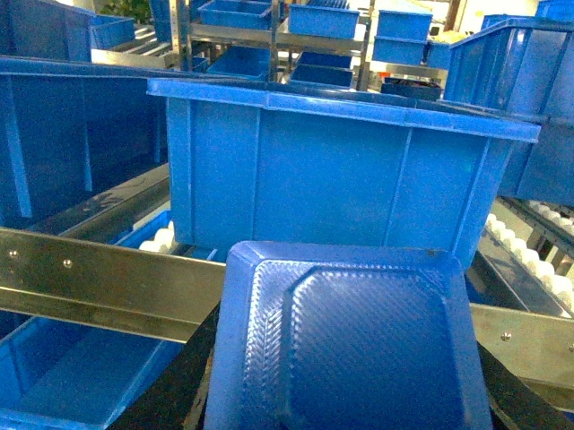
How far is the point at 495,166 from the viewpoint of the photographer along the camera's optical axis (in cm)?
31.8

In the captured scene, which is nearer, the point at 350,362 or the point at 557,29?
the point at 350,362

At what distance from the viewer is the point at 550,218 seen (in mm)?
673

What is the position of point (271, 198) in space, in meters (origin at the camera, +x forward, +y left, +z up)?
(0.351, 0.023, 0.025)

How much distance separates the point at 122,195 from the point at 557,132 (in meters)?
0.774

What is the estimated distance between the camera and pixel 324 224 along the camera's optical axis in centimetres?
35.4

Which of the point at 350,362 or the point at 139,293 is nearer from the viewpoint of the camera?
the point at 350,362

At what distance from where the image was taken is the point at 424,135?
12.27 inches

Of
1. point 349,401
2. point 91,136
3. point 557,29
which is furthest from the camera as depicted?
point 557,29

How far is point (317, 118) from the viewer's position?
1.033ft

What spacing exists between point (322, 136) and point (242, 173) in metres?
0.084

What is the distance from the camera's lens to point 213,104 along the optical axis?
0.324m

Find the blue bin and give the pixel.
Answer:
(45, 377)

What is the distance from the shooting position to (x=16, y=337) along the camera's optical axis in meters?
0.679

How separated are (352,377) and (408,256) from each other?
2.4cm

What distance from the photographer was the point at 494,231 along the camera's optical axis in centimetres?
59.4

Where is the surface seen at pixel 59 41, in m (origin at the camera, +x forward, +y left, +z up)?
(0.862, 0.560, 0.437)

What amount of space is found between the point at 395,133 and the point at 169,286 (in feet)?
0.809
